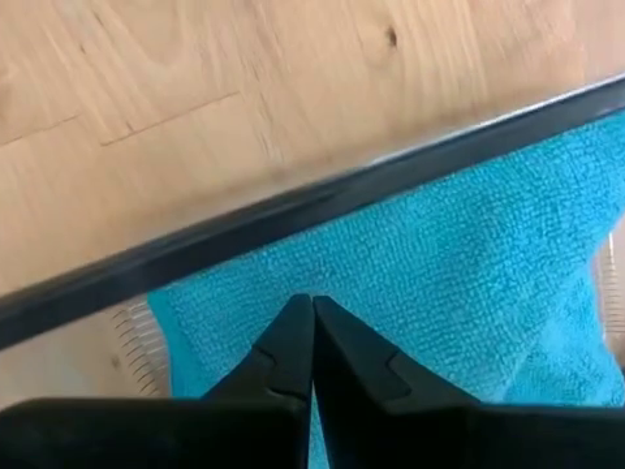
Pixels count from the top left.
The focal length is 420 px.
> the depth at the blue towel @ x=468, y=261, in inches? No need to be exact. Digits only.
6
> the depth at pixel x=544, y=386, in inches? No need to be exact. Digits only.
7
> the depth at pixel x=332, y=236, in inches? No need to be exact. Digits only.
6
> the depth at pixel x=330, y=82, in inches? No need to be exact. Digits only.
6
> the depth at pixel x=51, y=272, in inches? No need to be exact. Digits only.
5
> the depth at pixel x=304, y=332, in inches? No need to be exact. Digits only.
3
